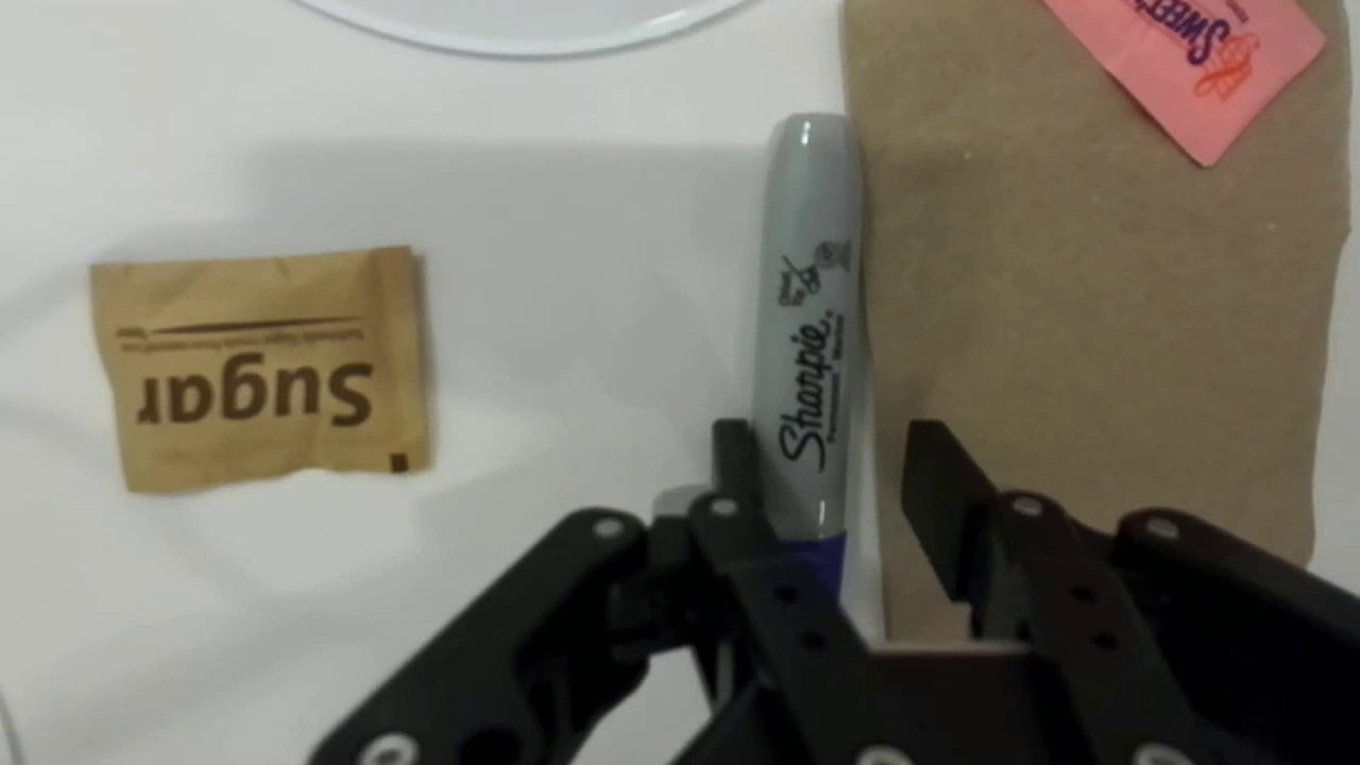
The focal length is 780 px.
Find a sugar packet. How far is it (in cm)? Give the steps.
Pixel: (267, 372)
Endpoints: (106, 381), (428, 353)
Size in the image = sqrt((428 - 106)^2 + (381 - 353)^2) = 323 px
Physical size: about 6.5 cm
Distance = focal length * physical size / size in the image = 780 * 6.5 / 323 = 15.7 cm
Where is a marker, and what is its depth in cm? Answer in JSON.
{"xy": [810, 308], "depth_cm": 15.7}
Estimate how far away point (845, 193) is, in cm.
15.6
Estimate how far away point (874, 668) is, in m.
0.082
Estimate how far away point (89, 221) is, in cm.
15.3
